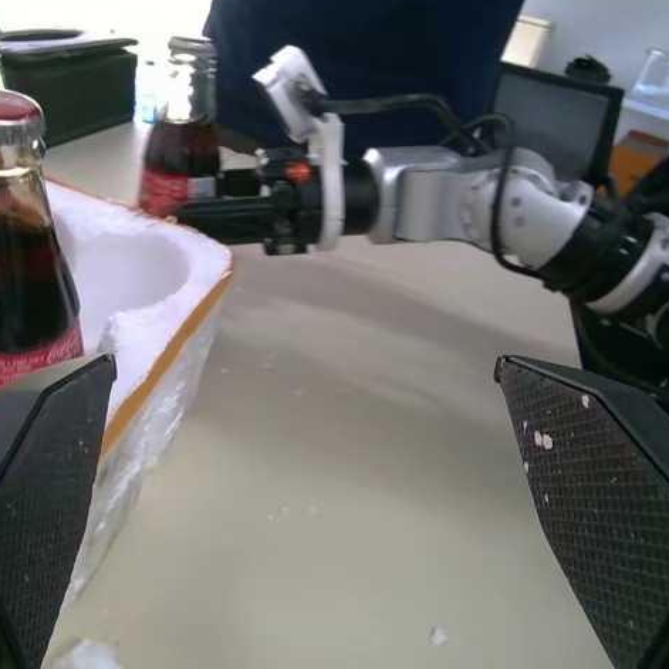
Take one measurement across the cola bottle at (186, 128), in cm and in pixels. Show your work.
True span ≈ 8.9 cm
Opposite edges: (176, 205), (198, 38)
Apparent span = sqrt((198 - 176)^2 + (205 - 38)^2) = 168 px
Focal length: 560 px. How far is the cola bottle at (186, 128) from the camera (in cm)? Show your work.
Depth = focal length * true span / apparent span = 560 * 8.9 / 168 = 29.7 cm
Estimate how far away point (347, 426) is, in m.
0.333
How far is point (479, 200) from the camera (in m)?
0.331
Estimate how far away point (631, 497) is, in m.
0.067
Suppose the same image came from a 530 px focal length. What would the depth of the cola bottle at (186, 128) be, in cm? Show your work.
Depth = focal length * true span / apparent span = 530 * 8.9 / 168 = 28.1 cm
